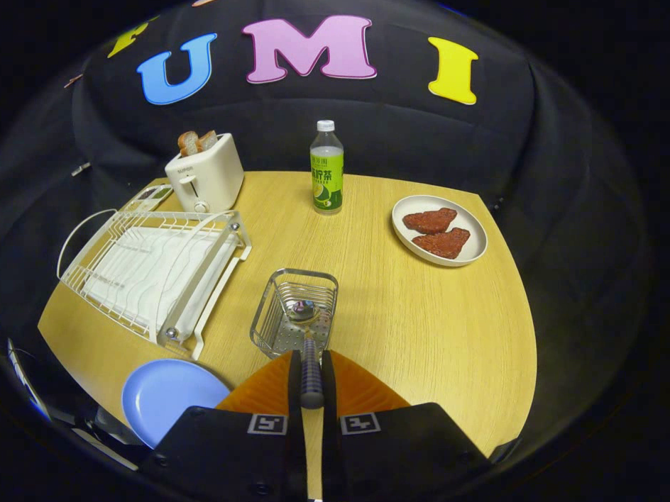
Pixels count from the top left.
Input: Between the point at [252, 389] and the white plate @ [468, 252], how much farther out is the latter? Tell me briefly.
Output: Looks like 292 mm.
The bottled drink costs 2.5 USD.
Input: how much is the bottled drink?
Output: 2.5 USD
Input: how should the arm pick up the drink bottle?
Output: Grip it around the middle with light pressure and keep it upright so it doesn't tip or get crushed.
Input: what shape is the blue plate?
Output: round
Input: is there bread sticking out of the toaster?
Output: Yes, there's bread poking out of the top slots.
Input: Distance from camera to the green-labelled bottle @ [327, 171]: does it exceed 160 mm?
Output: yes
